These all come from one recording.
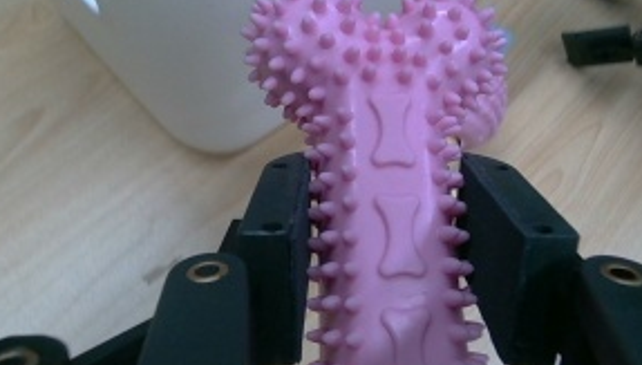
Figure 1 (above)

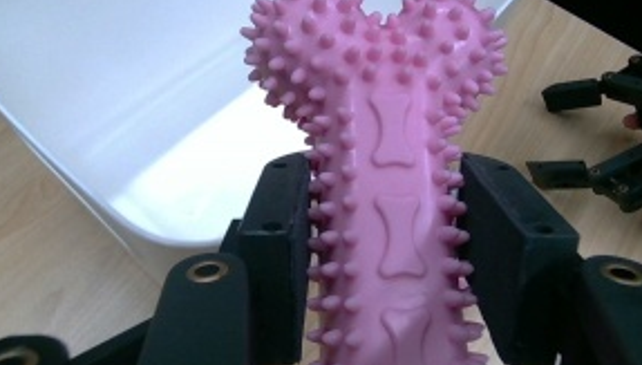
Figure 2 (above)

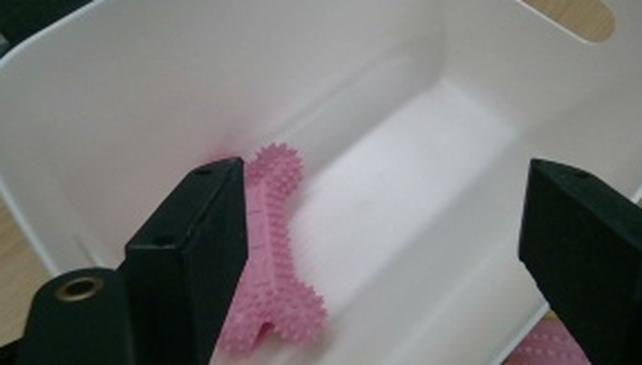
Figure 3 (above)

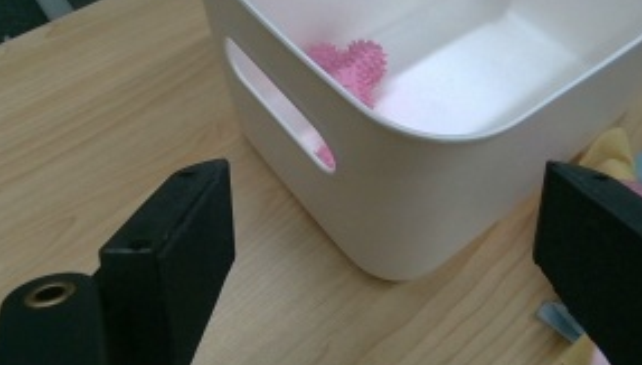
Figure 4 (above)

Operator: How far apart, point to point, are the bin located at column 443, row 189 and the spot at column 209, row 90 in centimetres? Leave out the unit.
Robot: 22.5
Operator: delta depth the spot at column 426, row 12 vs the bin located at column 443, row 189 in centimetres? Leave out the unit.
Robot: 20.3
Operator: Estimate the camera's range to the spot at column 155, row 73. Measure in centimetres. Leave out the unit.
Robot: 35.6
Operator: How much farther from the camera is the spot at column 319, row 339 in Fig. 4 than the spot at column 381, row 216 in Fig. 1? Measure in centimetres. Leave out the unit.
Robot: 17.4
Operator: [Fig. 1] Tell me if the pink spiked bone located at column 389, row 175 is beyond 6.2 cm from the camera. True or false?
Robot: true
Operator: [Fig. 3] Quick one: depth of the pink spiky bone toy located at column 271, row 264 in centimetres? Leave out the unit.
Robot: 25.2
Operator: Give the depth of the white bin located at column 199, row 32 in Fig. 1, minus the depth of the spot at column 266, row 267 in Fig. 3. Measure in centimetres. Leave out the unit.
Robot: -9.1
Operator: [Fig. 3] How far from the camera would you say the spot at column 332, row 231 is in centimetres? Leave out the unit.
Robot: 29.1
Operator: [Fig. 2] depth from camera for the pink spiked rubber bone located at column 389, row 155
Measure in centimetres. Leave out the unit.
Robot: 9.0
